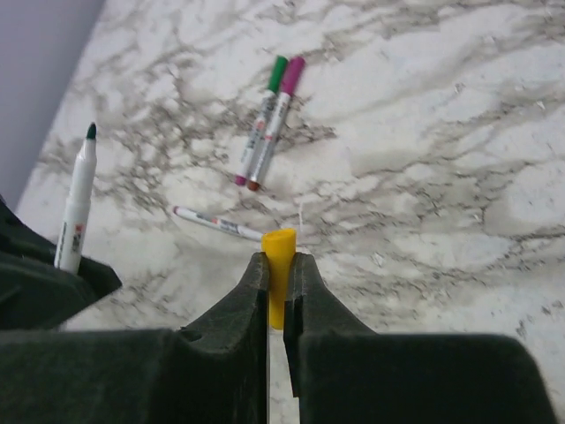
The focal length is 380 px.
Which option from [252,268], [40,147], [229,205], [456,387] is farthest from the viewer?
[40,147]

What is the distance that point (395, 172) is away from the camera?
291 millimetres

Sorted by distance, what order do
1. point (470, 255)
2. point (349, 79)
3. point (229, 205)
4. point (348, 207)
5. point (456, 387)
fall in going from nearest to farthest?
point (456, 387) < point (470, 255) < point (348, 207) < point (349, 79) < point (229, 205)

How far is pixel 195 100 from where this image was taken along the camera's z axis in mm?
462

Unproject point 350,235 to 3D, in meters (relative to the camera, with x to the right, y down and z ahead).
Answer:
(0.053, 0.018, 0.294)

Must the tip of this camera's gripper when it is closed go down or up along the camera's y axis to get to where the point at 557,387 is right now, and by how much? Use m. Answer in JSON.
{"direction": "down", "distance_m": 0.076}

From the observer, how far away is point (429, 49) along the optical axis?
31.0cm

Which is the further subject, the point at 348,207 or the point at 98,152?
the point at 98,152

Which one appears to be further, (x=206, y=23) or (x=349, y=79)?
(x=206, y=23)

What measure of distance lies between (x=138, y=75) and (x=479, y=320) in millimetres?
531

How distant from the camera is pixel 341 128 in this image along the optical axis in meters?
0.33

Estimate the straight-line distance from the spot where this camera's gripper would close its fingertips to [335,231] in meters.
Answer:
0.16

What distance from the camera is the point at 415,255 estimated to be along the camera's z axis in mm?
262

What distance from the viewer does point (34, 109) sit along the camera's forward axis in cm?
67.3

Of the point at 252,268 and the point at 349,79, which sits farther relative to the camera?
the point at 349,79

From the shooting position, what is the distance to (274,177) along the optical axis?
35.6 centimetres

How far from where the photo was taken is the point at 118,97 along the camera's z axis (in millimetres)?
566

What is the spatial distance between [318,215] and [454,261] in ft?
0.37

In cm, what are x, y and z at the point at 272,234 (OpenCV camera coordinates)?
(-0.4, 0.9, 14.6)

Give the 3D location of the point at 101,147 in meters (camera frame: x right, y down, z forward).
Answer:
(-0.252, -0.090, 0.546)

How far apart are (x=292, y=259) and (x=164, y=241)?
303 millimetres

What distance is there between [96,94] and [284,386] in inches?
25.87

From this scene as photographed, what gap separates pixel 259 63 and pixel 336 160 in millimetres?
168

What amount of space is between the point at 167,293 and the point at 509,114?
13.13 inches

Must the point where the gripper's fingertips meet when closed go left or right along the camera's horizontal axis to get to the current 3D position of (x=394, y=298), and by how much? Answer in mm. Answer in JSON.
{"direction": "right", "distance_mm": 76}

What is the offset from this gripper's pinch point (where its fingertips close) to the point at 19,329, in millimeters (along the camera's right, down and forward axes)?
(-127, 37, 40)

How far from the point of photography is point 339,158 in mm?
323
